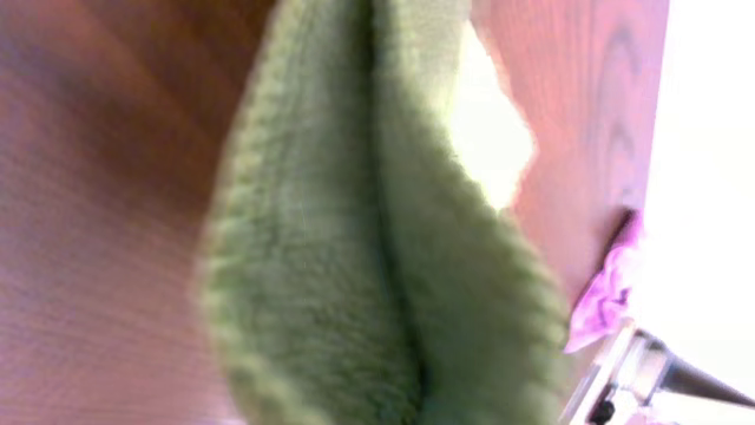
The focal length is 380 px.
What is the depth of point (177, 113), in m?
0.100
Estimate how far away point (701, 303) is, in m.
0.804
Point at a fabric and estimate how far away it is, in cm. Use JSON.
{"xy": [602, 308], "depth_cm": 53.7}
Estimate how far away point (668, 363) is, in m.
1.110
